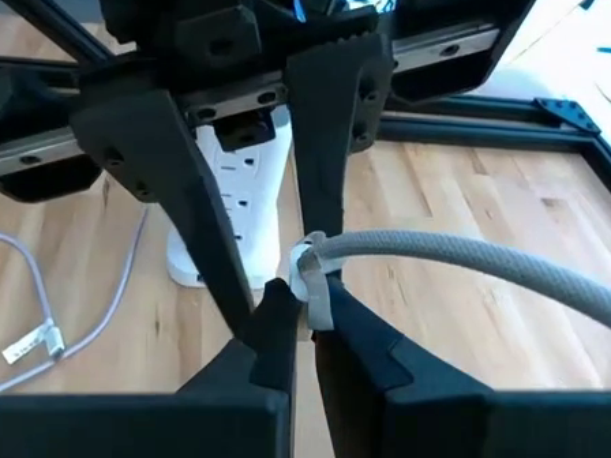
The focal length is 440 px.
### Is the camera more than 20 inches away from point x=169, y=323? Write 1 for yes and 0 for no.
0

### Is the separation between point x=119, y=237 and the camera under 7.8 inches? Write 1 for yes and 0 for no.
0

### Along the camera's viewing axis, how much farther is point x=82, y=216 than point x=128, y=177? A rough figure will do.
9 inches

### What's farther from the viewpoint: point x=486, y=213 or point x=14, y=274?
point x=486, y=213

